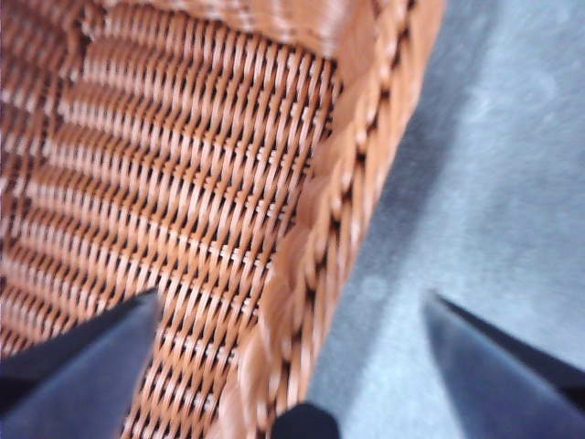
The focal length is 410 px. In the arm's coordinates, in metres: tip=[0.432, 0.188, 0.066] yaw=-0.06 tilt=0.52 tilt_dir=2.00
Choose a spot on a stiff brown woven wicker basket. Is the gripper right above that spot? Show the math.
Stiff brown woven wicker basket: at (199, 146)
Going straight down, the gripper lands at: (299, 297)
Gap right in the image ≈ -0.056 m
Gap up in the image ≈ 0.062 m
Image right, in the arm's axes = (cos(yaw), sin(yaw)) = (cos(-0.06), sin(-0.06)) = (0.998, -0.060)
Image up, in the arm's axes = (-sin(yaw), cos(yaw)) = (0.060, 0.998)
Move = gap right × image right + gap up × image up = -0.056 × (0.998, -0.060) + 0.062 × (0.060, 0.998) = (-0.052, 0.065) m
New position = tip + move = (0.432, 0.188) + (-0.052, 0.065) = (0.380, 0.253) m
Length of the move = √((-0.052)² + 0.065²) = 0.083 m
Lined up (within 0.02 m)? 0.083 ≥ 0.02, so no
